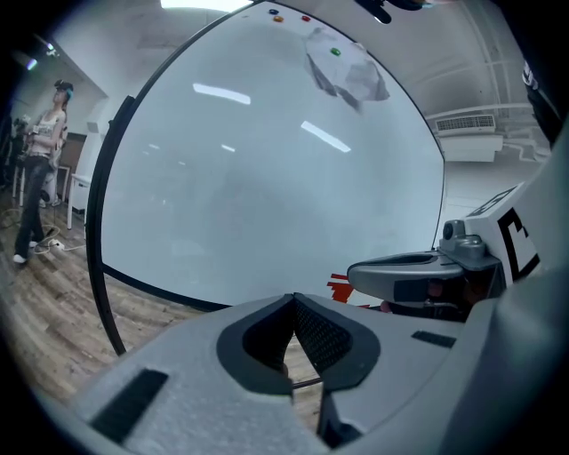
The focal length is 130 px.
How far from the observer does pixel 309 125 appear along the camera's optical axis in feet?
0.702

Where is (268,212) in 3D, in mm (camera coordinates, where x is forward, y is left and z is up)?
(221, 33, 25)

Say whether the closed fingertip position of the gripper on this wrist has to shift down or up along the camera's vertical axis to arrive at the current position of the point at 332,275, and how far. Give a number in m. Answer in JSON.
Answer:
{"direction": "down", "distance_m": 0.057}

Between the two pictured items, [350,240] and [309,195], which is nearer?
[309,195]

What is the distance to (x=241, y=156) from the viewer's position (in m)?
0.190

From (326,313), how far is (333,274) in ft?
0.805

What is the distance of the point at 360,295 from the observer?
34.2 cm

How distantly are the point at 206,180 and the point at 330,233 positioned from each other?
0.796 ft

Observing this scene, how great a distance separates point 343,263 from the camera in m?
0.297

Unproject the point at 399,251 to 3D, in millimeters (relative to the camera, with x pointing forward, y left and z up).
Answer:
(384, -381, -81)

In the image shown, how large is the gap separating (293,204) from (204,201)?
5.72 inches

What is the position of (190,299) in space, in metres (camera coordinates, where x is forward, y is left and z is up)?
(0.199, 0.182, -0.133)

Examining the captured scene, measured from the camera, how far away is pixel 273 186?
0.215 m

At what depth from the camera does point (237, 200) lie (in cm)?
20.1

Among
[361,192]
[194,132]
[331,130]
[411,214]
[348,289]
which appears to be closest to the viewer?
[194,132]

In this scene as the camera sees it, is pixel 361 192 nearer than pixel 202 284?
No

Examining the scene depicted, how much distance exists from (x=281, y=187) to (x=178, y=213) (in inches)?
6.76

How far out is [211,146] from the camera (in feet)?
0.561

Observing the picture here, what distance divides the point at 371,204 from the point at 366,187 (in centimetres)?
4.4

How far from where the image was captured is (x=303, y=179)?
0.230m

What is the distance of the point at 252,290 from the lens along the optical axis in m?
0.235

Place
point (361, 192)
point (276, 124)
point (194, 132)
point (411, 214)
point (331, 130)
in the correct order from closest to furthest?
point (194, 132) → point (276, 124) → point (331, 130) → point (361, 192) → point (411, 214)

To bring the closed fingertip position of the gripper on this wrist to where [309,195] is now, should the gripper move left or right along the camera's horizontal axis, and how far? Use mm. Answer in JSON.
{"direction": "right", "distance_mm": 30}

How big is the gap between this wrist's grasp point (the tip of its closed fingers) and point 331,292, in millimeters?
239

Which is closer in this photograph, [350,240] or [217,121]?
[217,121]

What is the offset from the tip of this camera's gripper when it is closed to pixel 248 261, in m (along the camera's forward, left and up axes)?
(0.114, 0.078, -0.006)

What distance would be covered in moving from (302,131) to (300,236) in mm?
196
